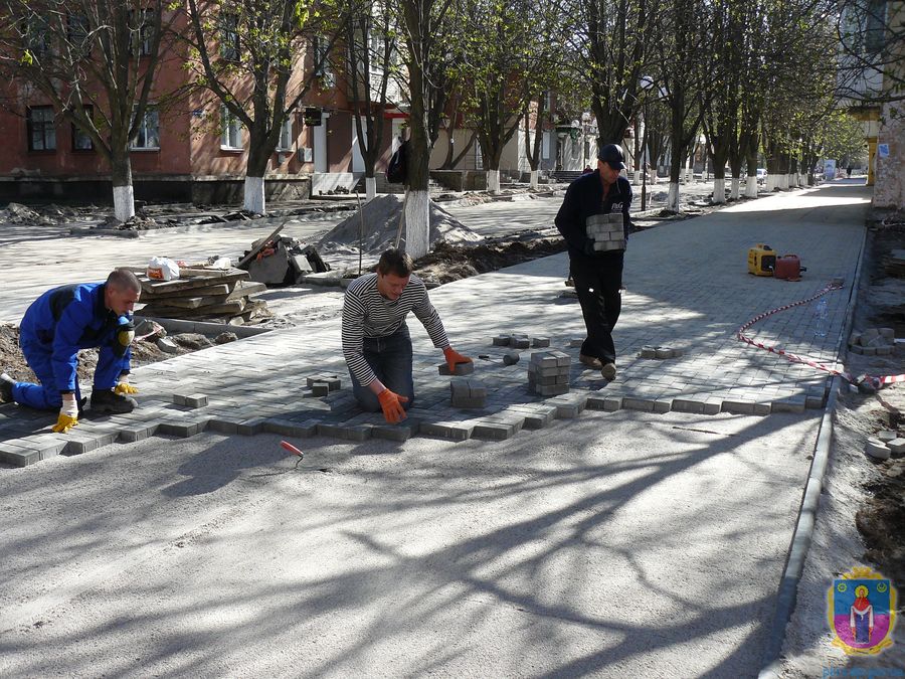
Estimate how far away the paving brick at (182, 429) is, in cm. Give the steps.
Edges: (157, 428), (204, 429)
Real size ≈ 29.2 cm
Size in the image = sqrt((204 - 157)^2 + (429 - 428)^2) = 47 px
Focal length ≈ 920 px
Distance from the camera = focal length * real size / size in the image = 920 * 29.2 / 47 = 571.6 cm
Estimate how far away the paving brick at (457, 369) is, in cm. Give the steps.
Edges: (438, 370), (474, 368)
Real size ≈ 27.0 cm
Size in the image = sqrt((474 - 438)^2 + (370 - 368)^2) = 36 px
Distance from the camera = focal length * real size / size in the image = 920 * 27.0 / 36 = 690.0 cm
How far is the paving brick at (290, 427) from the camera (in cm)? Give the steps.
Edges: (264, 427), (315, 430)
Real size ≈ 32.0 cm
Size in the image = sqrt((315 - 264)^2 + (430 - 427)^2) = 51 px
Distance from the camera = focal length * real size / size in the image = 920 * 32.0 / 51 = 577.3 cm
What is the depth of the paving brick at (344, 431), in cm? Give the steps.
Edges: (316, 430), (371, 433)
Real size ≈ 33.9 cm
Size in the image = sqrt((371 - 316)^2 + (433 - 430)^2) = 55 px
Distance from the camera = focal length * real size / size in the image = 920 * 33.9 / 55 = 567.1 cm
